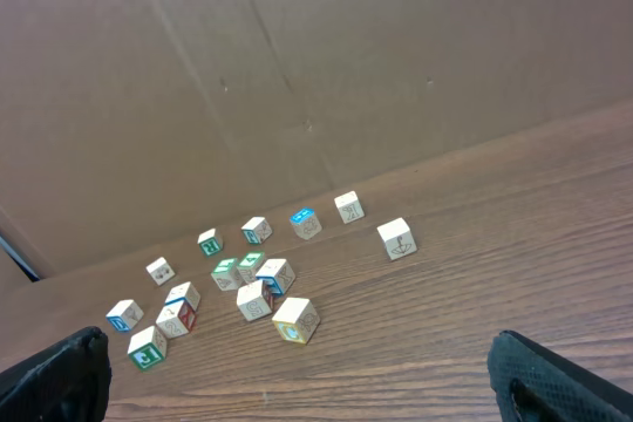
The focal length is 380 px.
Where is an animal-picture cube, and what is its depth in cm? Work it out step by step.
Pixel: (145, 351)
Edges: (139, 333), (156, 364)
Size in the image = sqrt((156 - 139)**2 + (364 - 333)**2) = 35 px
Actual size ~ 4.1 cm
Depth = focal length * actual size / size in the image = 380 * 4.1 / 35 = 44.5 cm
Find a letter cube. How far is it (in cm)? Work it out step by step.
Pixel: (294, 318)
Edges: (285, 339), (307, 299)
Size in the image = sqrt((307 - 285)**2 + (339 - 299)**2) = 46 px
Actual size ~ 4.5 cm
Depth = focal length * actual size / size in the image = 380 * 4.5 / 46 = 37.2 cm
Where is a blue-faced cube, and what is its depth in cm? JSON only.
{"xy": [126, 314], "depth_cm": 52.3}
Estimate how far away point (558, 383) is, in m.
0.070
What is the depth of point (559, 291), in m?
0.296
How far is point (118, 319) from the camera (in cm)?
51.8
